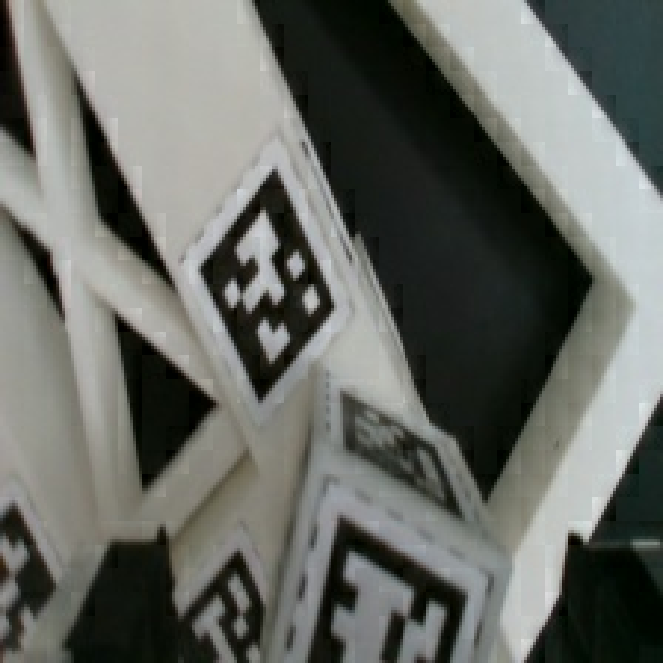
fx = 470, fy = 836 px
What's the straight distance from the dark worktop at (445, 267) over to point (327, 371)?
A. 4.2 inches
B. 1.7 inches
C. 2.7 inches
A
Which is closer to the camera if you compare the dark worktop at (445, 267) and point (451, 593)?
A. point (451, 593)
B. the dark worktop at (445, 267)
A
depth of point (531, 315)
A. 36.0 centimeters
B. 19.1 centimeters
B
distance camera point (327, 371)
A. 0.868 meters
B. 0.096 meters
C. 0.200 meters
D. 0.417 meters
B
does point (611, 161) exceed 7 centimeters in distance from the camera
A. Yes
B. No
A
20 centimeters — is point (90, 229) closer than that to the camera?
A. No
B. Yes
B
